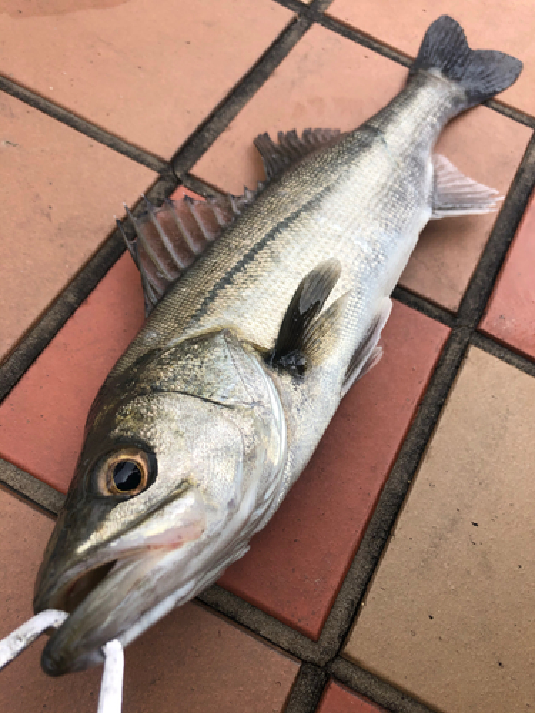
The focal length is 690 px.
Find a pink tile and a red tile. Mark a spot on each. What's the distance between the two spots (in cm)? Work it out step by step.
Pink tile: at (344, 106), depth ~ 36.7 cm
Red tile: at (338, 485), depth ~ 29.8 cm
Difference across the image ~ 18.8 cm
Depth difference = 36.7 - 29.8 = 6.9 cm
Straight-line distance = sqrt(difference across the image**2 + depth difference**2) = sqrt(18.8**2 + 6.9**2) = 20.0 cm
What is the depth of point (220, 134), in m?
0.351
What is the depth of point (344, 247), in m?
0.296
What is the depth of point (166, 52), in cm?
36.4
